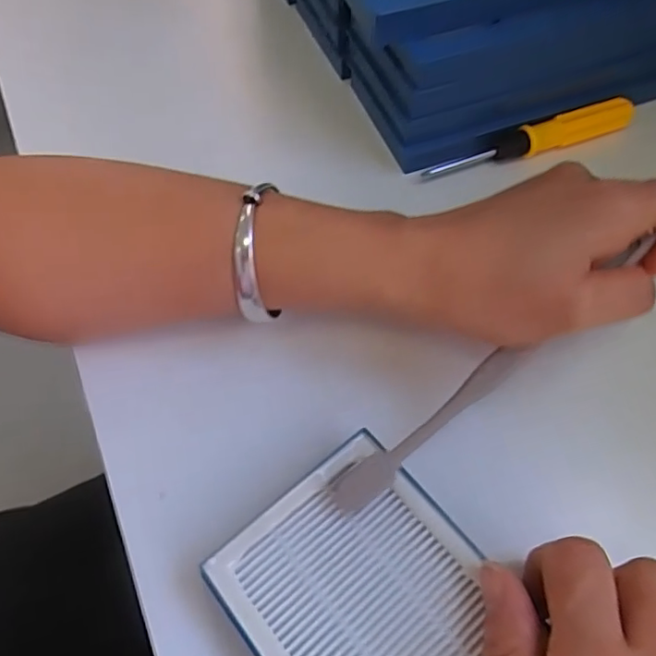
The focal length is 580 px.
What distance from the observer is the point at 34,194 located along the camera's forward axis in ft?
0.786

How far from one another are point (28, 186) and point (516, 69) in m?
0.244

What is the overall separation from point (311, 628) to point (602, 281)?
0.544 ft

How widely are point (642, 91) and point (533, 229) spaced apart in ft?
0.643

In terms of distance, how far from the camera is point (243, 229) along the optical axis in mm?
243

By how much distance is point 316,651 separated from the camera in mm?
205

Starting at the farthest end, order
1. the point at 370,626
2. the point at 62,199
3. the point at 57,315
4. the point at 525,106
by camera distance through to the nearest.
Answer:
the point at 525,106
the point at 57,315
the point at 62,199
the point at 370,626

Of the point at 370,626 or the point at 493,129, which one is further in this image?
the point at 493,129

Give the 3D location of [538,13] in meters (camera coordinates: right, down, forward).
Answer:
(0.103, -0.154, 0.283)

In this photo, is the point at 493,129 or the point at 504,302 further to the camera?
the point at 493,129

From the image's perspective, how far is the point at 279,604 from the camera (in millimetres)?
212

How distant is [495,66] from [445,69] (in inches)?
1.14

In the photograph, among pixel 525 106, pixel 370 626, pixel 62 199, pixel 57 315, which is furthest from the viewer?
pixel 525 106

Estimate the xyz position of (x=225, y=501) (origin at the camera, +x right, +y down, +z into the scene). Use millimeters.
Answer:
(-44, 74, 246)

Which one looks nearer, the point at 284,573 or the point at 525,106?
the point at 284,573

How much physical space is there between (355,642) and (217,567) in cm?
5.7

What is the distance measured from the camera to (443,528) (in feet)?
0.731

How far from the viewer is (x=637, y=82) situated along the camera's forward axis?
33.4 centimetres

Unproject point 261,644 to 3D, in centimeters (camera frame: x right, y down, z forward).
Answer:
(-2.3, 11.2, 20.4)

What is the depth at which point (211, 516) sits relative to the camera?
24.2 centimetres

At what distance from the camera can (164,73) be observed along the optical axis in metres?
0.750

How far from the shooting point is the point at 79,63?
0.721 m

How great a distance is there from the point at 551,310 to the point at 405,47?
15.0 centimetres
